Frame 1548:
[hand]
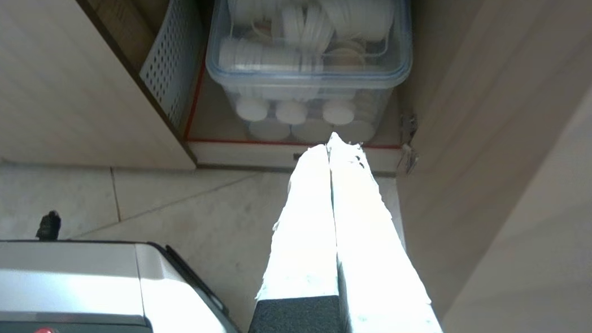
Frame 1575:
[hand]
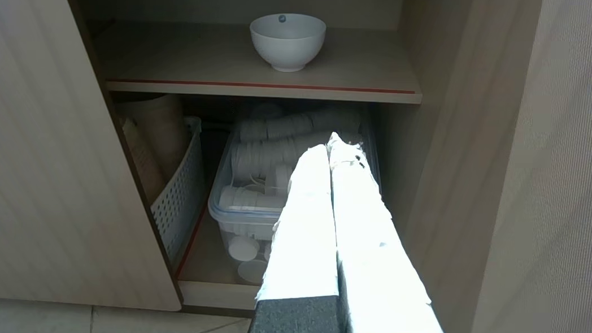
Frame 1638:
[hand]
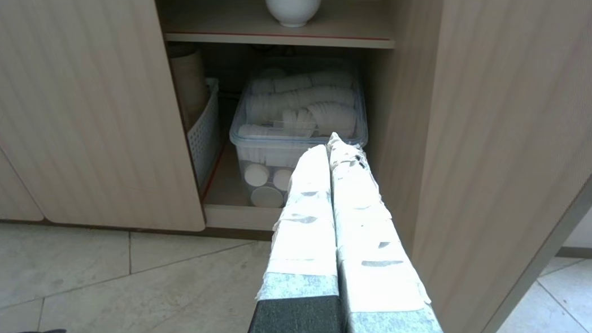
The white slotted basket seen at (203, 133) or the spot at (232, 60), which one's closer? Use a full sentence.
Between the spot at (232, 60) and the white slotted basket seen at (203, 133), the one closer to the camera is the white slotted basket seen at (203, 133).
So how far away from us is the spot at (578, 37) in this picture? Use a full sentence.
The depth of the spot at (578, 37) is 23.9 centimetres.
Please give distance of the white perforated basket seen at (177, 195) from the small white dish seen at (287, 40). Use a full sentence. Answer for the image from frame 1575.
The direct distance between the white perforated basket seen at (177, 195) and the small white dish seen at (287, 40) works out to 41.1 centimetres.
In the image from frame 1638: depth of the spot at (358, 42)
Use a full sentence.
The range from the camera to the spot at (358, 42) is 70.0 centimetres.
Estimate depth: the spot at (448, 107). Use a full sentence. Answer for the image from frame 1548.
The spot at (448, 107) has a depth from the camera of 43.5 centimetres.
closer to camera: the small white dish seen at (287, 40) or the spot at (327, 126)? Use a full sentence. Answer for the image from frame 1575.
Between the small white dish seen at (287, 40) and the spot at (327, 126), the one more in the foreground is the small white dish seen at (287, 40).
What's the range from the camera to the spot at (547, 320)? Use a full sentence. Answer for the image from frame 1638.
The z-distance from the camera to the spot at (547, 320) is 78.3 centimetres.
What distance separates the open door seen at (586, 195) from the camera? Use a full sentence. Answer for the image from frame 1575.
Relative to the camera, the open door seen at (586, 195) sits at a depth of 20.8 centimetres.
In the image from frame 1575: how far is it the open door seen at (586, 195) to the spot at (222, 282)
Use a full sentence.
The real-world distance between the open door seen at (586, 195) and the spot at (222, 282) is approximately 64.6 centimetres.
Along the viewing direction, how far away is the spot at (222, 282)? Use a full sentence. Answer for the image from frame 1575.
The estimated depth of the spot at (222, 282) from the camera is 72.7 centimetres.
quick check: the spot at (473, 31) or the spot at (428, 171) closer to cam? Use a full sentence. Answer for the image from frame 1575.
When the spot at (473, 31) and the spot at (428, 171) are compared by distance to the camera, the closer is the spot at (473, 31).
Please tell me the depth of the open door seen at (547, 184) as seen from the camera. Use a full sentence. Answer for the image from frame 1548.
Looking through the camera, the open door seen at (547, 184) is about 25.4 centimetres away.
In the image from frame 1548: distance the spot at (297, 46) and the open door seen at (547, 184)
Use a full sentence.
The open door seen at (547, 184) lies at a distance from the spot at (297, 46) of about 42.1 centimetres.
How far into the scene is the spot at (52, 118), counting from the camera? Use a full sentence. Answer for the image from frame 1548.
Seen from the camera, the spot at (52, 118) lies at a depth of 59.0 centimetres.
